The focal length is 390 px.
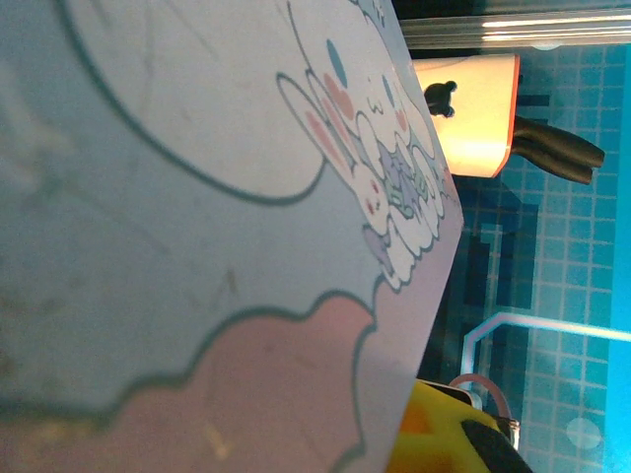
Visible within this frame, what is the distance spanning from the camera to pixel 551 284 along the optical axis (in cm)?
61.3

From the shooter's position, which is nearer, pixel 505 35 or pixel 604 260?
pixel 604 260

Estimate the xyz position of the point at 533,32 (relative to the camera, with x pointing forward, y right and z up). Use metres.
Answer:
(0.667, 0.384, 0.359)

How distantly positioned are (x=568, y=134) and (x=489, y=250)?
232mm

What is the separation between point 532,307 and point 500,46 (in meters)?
0.47

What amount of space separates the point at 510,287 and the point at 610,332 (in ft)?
0.50

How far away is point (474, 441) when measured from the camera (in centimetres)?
5.7

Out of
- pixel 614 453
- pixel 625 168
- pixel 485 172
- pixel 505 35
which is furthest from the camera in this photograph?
pixel 505 35

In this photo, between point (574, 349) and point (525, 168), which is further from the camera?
point (525, 168)

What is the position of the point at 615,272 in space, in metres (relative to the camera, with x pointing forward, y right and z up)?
(0.591, 0.468, -0.057)

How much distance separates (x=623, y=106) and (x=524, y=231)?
10.21 inches

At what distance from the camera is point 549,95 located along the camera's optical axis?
2.170ft

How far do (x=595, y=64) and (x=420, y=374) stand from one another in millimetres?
608

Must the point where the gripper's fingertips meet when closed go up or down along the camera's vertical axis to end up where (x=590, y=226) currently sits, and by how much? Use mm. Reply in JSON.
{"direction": "up", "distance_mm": 50}

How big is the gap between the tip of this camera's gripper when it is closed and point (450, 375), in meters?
0.62

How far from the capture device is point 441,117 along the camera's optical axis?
46.1 centimetres

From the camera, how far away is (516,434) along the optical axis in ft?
0.69

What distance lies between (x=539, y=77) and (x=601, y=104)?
10.9 centimetres

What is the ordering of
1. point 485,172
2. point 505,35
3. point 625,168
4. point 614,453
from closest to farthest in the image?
point 485,172
point 614,453
point 625,168
point 505,35

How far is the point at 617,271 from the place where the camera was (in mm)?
591

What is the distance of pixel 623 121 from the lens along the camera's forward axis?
623 millimetres

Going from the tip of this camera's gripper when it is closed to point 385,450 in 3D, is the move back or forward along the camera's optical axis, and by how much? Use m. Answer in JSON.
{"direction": "back", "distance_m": 0.037}

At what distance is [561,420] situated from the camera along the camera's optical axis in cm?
58.0

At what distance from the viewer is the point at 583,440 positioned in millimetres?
568

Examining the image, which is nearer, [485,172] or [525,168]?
[485,172]

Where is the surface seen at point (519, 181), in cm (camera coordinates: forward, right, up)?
(65.2, 34.8, 9.3)

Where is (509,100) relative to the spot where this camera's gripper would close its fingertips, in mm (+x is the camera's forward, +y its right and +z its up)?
(343, 221, 190)
